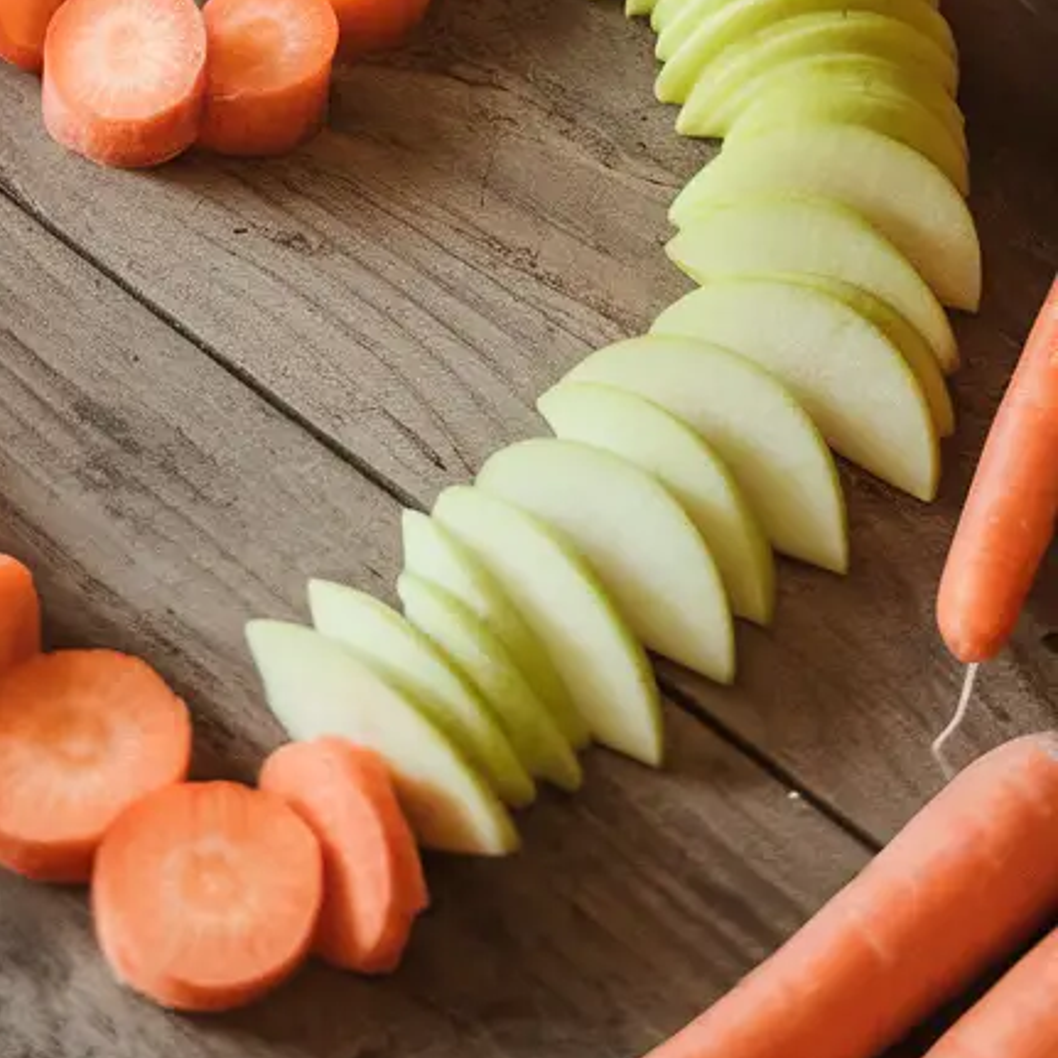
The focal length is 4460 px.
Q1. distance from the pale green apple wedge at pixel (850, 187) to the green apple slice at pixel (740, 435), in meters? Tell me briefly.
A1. I get 0.058 m.

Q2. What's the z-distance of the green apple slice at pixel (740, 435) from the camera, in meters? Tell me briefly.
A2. 0.768 m.

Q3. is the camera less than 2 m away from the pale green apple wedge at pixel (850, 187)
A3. yes

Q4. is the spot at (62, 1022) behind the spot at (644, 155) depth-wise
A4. no

